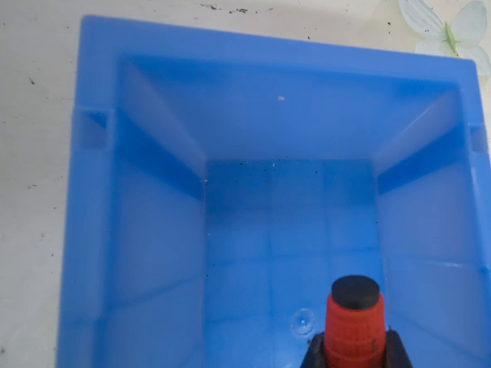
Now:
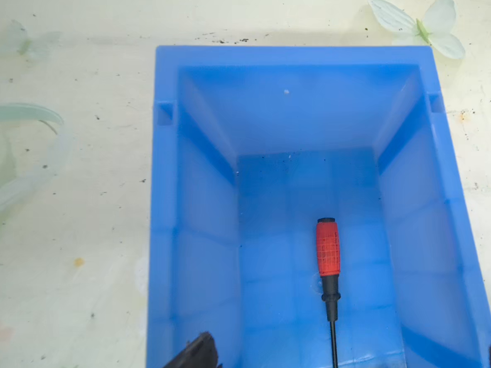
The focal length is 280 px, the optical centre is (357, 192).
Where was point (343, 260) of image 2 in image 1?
hidden
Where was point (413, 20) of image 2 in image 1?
[441, 23]
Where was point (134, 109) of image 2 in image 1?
hidden
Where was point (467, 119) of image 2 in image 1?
hidden
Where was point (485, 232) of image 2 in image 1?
hidden
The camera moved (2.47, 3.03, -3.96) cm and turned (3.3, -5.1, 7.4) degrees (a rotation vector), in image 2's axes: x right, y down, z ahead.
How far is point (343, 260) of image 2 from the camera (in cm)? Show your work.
Match in image 1: hidden, so can't triangulate
Depth ≈ 24.1 cm
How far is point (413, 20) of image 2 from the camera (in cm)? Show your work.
Match in image 1: (441, 23)
Lens distortion: small, but non-square pixels can throw off triangulation
Depth ≈ 32.0 cm
